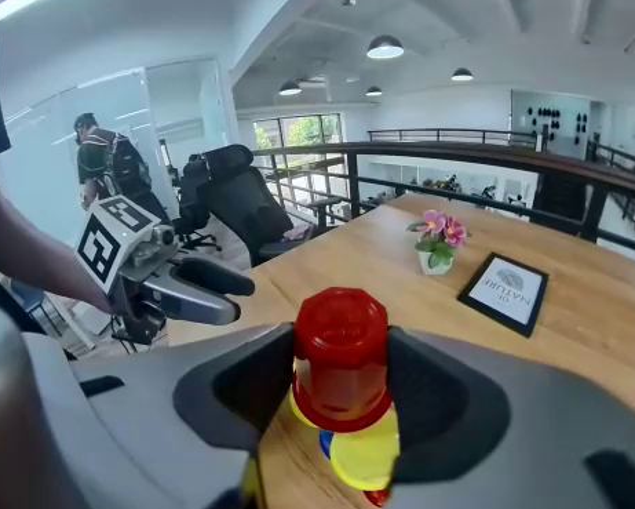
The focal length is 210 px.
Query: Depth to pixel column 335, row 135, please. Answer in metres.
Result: 5.937 m.
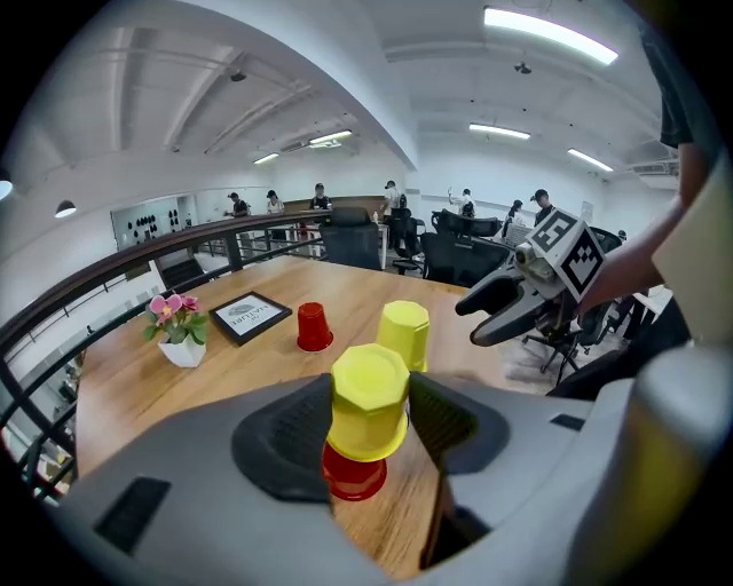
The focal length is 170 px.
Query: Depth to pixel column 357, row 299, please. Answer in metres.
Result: 0.503 m.
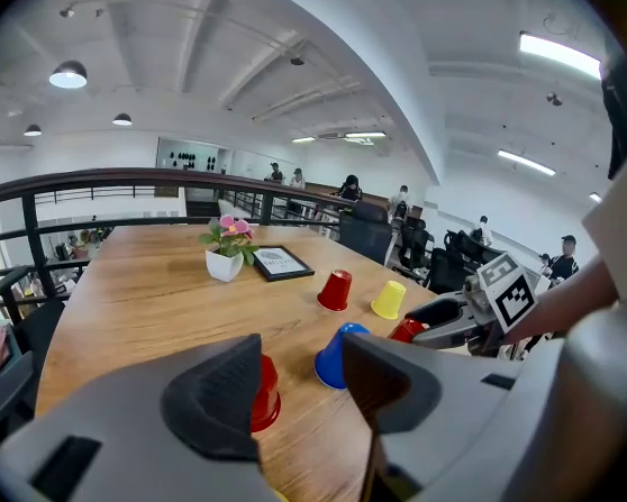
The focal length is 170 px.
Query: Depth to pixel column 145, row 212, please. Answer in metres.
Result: 3.291 m.
